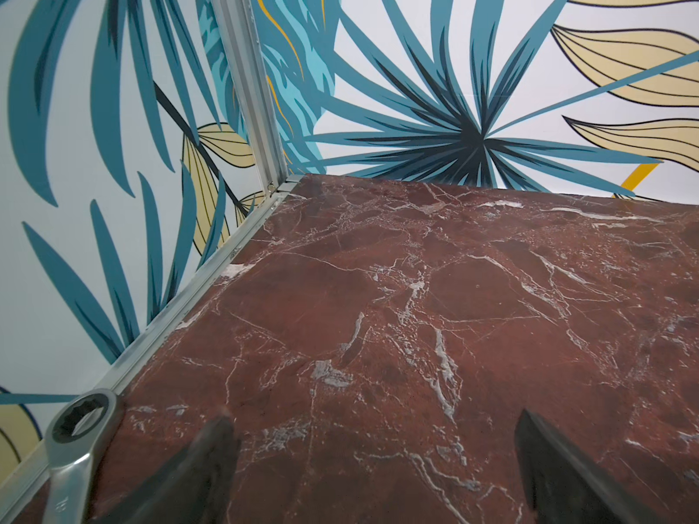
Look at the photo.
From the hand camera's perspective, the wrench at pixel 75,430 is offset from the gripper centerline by 81 millimetres down.
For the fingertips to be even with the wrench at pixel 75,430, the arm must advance 54 millimetres.
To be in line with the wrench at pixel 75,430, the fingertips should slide 185 millimetres left.
